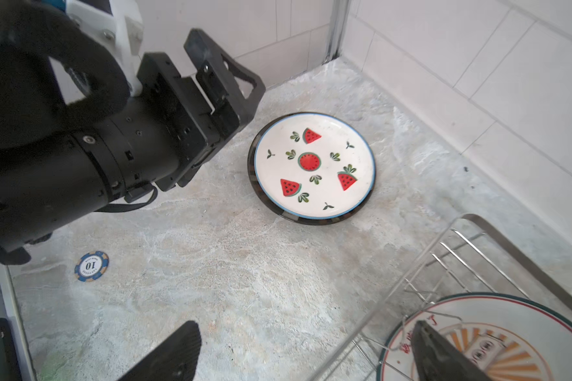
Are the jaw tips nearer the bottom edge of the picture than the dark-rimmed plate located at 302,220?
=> yes
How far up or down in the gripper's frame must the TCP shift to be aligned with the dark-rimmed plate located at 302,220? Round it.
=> down by 3 inches
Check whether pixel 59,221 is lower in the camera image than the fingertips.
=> no
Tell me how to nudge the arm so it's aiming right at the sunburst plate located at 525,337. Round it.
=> right by 8 inches and down by 4 inches
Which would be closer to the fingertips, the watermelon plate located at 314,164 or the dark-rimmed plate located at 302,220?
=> the dark-rimmed plate
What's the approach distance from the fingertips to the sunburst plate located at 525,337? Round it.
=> ~3 inches
